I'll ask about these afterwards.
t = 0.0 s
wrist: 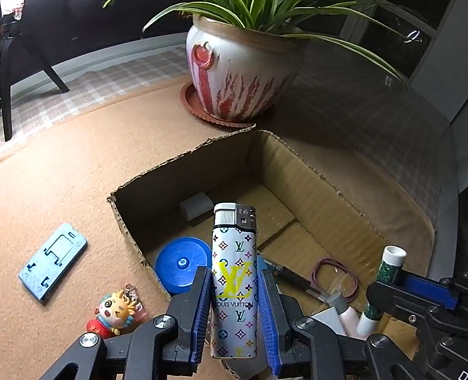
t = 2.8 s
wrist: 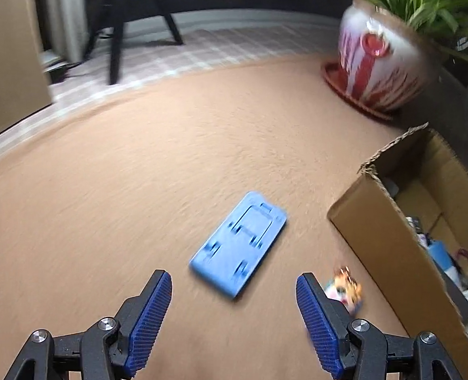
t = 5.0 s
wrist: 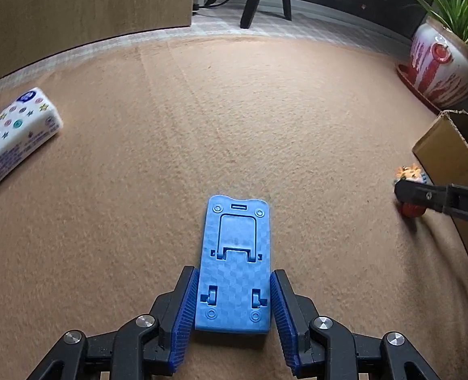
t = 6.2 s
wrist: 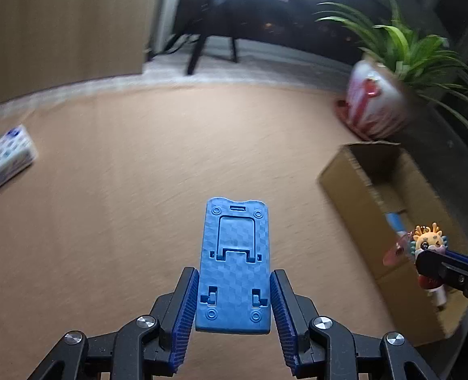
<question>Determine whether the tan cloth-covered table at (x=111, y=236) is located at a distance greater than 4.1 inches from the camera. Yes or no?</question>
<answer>Yes</answer>
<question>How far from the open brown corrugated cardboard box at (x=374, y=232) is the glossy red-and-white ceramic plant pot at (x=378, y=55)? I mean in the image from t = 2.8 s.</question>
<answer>Approximately 8.8 inches</answer>
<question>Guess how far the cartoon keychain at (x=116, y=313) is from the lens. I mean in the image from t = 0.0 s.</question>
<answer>Approximately 6.2 inches</answer>
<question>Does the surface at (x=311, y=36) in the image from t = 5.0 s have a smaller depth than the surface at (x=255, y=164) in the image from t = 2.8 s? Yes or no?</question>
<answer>No</answer>
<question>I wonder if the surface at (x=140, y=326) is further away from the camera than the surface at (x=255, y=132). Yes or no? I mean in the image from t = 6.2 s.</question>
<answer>No</answer>
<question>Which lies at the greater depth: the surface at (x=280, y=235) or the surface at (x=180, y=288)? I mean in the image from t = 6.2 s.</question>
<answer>The surface at (x=280, y=235)</answer>
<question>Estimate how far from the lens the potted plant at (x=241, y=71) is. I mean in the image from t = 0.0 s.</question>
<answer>Approximately 10.5 inches</answer>
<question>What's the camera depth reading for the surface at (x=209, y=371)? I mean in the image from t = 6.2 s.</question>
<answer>Approximately 6.0 inches</answer>
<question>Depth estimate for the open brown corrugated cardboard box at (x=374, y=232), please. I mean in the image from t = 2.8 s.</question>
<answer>Approximately 6.2 inches</answer>
